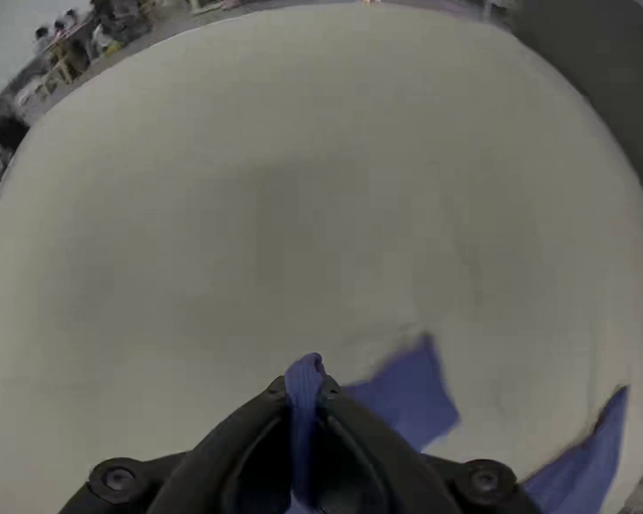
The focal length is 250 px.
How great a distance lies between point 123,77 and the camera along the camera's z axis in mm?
358

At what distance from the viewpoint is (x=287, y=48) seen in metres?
0.327

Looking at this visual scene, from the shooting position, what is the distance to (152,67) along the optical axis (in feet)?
1.160

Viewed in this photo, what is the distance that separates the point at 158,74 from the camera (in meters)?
0.330

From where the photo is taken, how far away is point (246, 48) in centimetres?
33.8
